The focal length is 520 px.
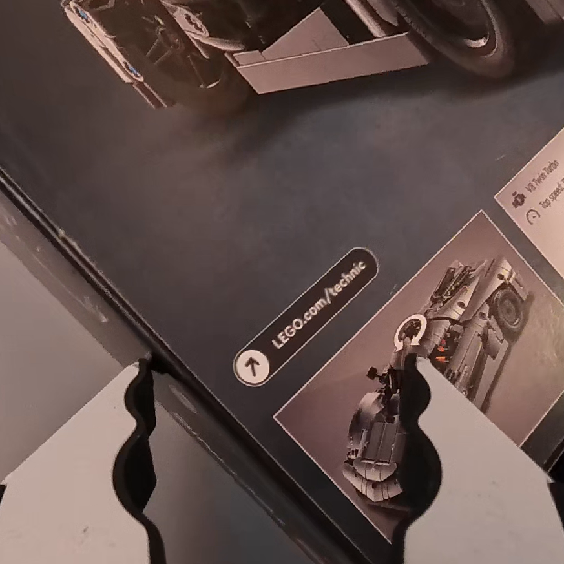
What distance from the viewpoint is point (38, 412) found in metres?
0.178

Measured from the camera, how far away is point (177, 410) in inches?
6.88

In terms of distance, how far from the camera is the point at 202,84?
0.158 meters

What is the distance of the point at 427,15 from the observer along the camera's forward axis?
193 mm

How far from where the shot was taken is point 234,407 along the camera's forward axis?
0.423 ft

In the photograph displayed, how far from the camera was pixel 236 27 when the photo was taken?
168mm

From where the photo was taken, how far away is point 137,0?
161mm
